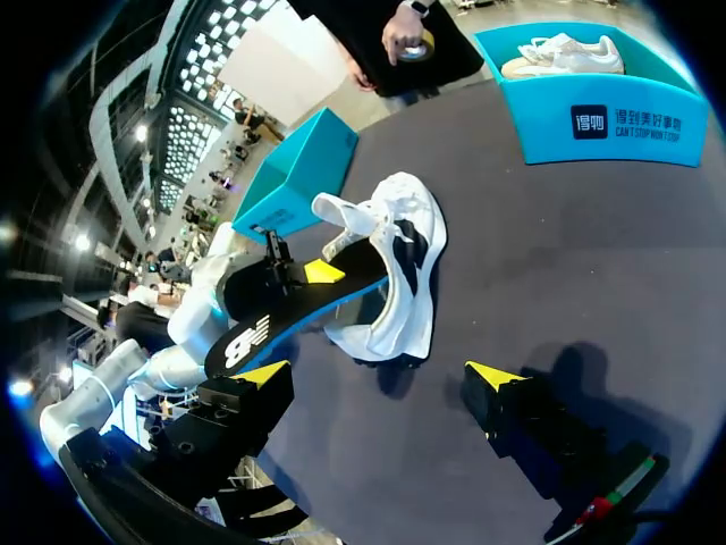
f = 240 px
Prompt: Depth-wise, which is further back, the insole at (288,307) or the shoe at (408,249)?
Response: The shoe.

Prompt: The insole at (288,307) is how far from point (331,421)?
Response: 239 mm.

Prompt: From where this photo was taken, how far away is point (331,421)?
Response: 331 mm.

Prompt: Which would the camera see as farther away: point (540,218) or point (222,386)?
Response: Point (540,218).

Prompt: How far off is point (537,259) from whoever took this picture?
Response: 234 mm.

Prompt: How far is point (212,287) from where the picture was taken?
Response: 302 mm.

